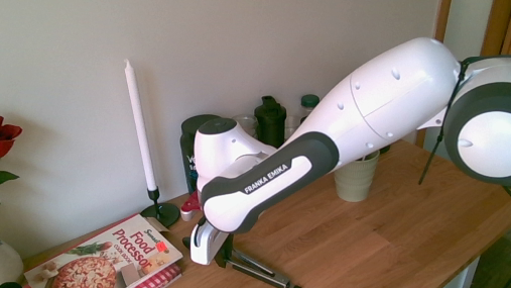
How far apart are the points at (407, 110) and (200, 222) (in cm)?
42.3
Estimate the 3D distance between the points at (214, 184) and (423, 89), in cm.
33.1
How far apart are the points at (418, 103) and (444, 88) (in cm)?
3.2
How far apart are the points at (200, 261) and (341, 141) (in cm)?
39.1
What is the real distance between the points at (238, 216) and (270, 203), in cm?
6.0
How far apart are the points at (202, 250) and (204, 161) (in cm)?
16.9
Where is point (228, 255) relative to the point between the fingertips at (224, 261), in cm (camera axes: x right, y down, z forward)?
0.9, -1.3, 0.4
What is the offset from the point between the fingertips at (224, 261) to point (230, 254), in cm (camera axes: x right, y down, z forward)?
1.4, -1.6, -0.1
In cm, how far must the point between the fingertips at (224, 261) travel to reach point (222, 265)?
2.7
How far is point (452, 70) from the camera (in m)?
0.464
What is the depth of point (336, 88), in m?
0.542
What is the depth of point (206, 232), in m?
0.735
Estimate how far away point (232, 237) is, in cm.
87.9
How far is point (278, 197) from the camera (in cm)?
57.1
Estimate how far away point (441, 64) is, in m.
0.459
